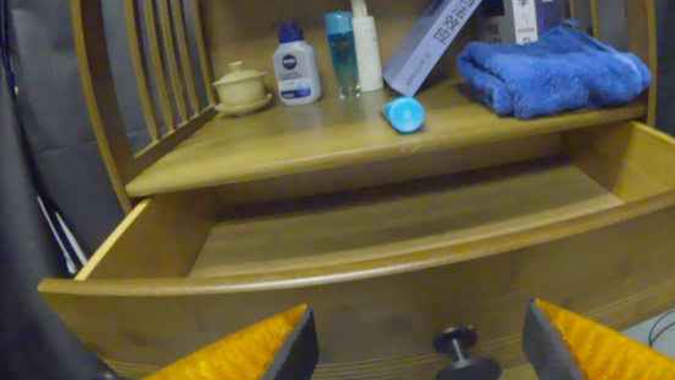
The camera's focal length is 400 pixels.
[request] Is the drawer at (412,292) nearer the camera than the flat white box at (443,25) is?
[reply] Yes
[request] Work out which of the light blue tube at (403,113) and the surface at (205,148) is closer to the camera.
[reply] The light blue tube at (403,113)
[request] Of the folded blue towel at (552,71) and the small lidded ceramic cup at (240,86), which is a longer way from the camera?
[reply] The small lidded ceramic cup
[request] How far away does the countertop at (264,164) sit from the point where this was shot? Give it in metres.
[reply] Around 0.355m
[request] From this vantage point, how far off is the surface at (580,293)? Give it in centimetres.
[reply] Around 19.2cm
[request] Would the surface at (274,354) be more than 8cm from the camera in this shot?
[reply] Yes
